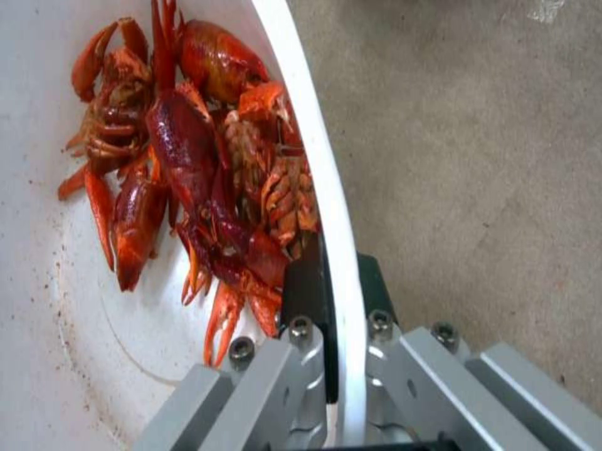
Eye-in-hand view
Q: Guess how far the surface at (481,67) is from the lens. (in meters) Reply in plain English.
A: Roughly 0.606 m.
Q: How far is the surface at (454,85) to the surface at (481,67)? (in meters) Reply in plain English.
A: Around 0.052 m, point to point.
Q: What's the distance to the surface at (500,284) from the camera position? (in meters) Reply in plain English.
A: Somewhere near 0.641 m.
